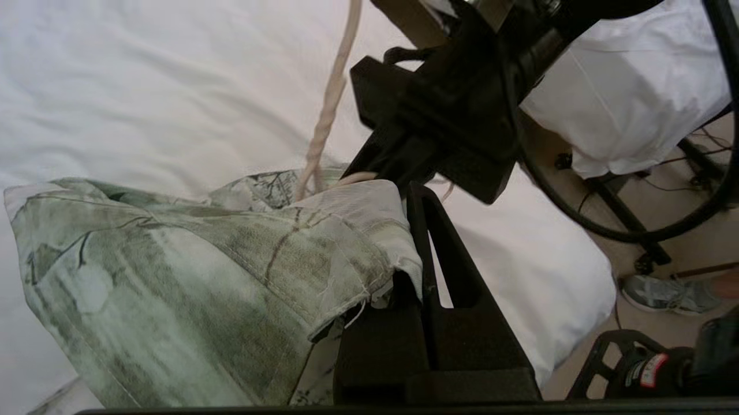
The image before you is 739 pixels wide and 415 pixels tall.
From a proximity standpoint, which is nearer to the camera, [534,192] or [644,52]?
[534,192]

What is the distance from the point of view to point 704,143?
1.577 meters

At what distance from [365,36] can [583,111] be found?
64.9 cm

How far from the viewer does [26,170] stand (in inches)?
13.89

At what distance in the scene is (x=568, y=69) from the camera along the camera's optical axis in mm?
871

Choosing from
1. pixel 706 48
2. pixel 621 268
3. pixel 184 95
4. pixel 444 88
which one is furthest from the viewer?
pixel 621 268

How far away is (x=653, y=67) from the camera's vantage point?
78.9cm

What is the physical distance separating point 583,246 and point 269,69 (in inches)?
18.53

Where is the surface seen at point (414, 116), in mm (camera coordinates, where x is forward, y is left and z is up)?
(199, -24, 51)

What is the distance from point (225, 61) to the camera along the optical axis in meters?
0.452

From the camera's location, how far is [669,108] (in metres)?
0.794

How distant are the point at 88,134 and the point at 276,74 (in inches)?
8.34

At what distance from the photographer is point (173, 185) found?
380mm

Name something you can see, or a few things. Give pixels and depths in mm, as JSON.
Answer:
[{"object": "grey sneaker", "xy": [669, 293], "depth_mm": 1148}, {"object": "bed", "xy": [144, 86], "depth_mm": 415}]

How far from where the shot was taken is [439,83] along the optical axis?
0.191 meters

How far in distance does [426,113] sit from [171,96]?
1.135ft

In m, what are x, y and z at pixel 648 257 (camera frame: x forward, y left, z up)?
(1.268, -0.955, -0.161)

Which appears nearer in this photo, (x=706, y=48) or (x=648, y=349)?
(x=648, y=349)
